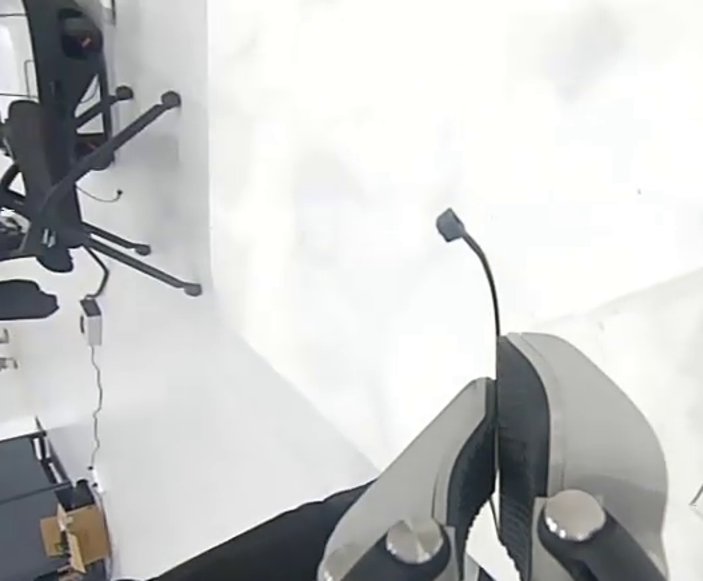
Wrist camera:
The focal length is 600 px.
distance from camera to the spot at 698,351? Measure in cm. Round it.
19 centimeters
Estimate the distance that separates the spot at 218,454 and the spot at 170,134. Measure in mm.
1245 millimeters
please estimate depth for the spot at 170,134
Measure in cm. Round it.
243 centimeters
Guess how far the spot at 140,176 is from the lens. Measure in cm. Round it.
272 centimeters
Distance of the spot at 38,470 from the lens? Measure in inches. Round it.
176 inches
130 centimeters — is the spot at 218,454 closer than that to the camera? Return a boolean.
false
